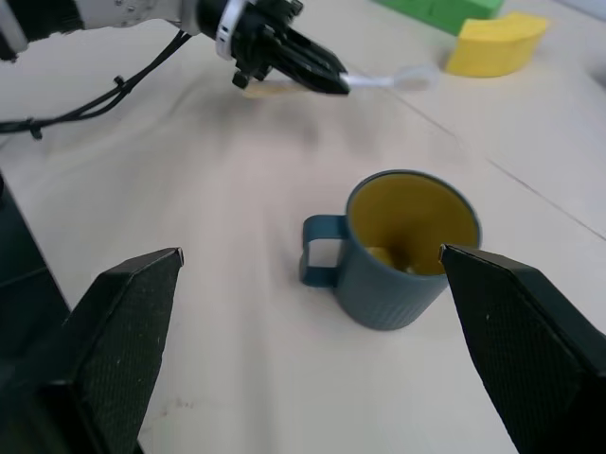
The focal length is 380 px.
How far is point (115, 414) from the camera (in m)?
0.063
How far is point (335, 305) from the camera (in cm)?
27.7
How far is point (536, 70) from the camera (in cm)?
49.2
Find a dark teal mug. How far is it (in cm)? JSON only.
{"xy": [385, 271], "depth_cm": 20.4}
